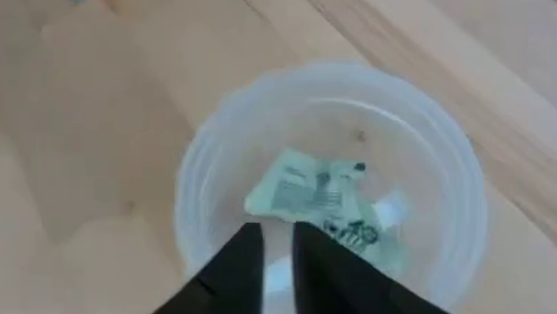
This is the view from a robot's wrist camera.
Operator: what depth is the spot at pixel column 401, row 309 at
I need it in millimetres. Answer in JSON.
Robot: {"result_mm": 67}
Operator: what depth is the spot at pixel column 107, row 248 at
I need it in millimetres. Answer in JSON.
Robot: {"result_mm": 205}
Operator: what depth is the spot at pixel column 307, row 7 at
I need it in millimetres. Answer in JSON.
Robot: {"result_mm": 245}
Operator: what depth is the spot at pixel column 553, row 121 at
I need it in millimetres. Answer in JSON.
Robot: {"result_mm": 210}
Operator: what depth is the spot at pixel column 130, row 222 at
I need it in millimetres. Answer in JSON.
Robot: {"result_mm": 209}
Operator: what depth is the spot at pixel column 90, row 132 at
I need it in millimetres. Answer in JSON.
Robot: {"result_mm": 230}
